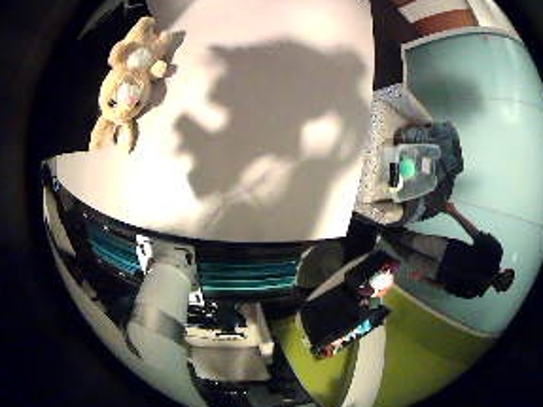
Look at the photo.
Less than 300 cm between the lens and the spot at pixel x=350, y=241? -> yes
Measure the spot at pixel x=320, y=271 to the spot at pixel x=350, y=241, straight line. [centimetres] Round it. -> Somewhere around 47 cm.
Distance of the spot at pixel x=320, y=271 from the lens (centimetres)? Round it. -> 142 cm.
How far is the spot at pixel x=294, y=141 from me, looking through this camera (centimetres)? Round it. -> 21 cm from the camera.
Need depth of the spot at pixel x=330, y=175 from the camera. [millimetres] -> Estimated at 242 mm.
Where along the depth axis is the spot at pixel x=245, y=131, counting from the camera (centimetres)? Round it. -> About 19 cm from the camera.
